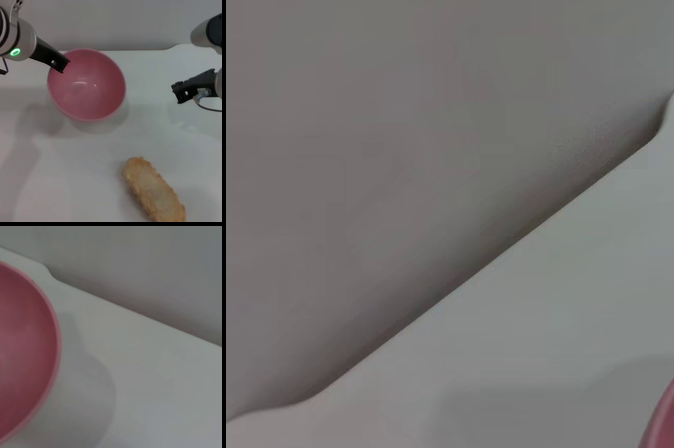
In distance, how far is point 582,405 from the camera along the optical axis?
1.190 feet

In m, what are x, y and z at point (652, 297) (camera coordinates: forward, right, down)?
(0.394, 0.125, 0.046)

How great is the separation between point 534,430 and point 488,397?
0.110 ft

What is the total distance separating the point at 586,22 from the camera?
391 mm

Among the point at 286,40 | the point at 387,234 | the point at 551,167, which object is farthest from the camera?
the point at 551,167

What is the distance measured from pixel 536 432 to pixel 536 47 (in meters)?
0.223

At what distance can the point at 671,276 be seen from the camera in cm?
40.0

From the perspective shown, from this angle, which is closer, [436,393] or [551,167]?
[436,393]

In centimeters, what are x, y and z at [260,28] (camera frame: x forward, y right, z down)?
(27.1, -7.9, -8.1)

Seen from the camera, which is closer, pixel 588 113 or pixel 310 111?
pixel 310 111

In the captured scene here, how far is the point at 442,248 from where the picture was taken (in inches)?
17.20

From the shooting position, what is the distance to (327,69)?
11.91 inches

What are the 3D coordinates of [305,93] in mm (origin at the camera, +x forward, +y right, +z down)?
(304, -68, -61)

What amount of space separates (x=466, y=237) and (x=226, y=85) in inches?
8.31

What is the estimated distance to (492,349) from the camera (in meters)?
0.398

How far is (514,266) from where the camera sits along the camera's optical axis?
0.432 metres

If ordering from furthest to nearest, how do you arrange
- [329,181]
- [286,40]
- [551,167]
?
[551,167], [329,181], [286,40]

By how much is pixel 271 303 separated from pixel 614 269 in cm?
21.3

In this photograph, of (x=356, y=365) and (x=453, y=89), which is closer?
(x=453, y=89)

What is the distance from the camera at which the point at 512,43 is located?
364mm

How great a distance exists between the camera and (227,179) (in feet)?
1.005

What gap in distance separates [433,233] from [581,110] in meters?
0.135

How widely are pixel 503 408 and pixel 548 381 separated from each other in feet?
0.102
